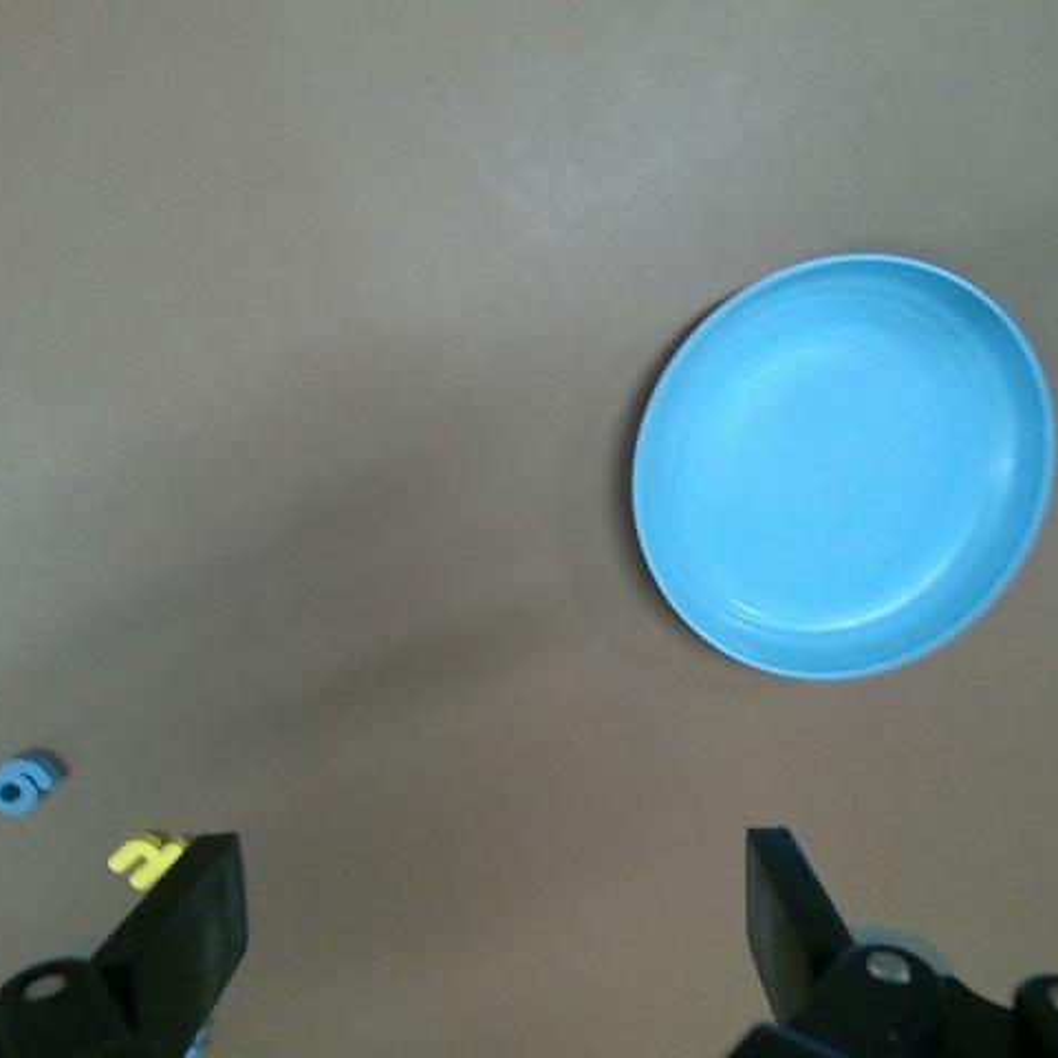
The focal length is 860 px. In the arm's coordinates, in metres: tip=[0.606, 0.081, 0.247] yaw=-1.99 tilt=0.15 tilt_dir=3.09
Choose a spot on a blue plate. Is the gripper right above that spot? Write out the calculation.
Blue plate: pixel (849, 439)
Spot straight below the gripper: (495, 526)
Offset right in the picture: about 0.168 m
Offset up in the picture: about 0.038 m
Picture right, in the arm's axes = (cos(yaw), sin(yaw)) = (cos(-1.99), sin(-1.99)) = (-0.407, -0.913)
Picture up, in the arm's axes = (-sin(yaw), cos(yaw)) = (0.913, -0.407)
Move = offset right * picture right + offset up * picture up = 0.168 * (-0.407, -0.913) + 0.038 * (0.913, -0.407) = (-0.034, -0.169) m
Target = tip + move = (0.606, 0.081) + (-0.034, -0.169) = (0.572, -0.088) m
Length of the move = sqrt((-0.034)^2 + (-0.169)^2) = 0.172 m
Lined up (within 0.02 m)? 0.172 >= 0.02, so no
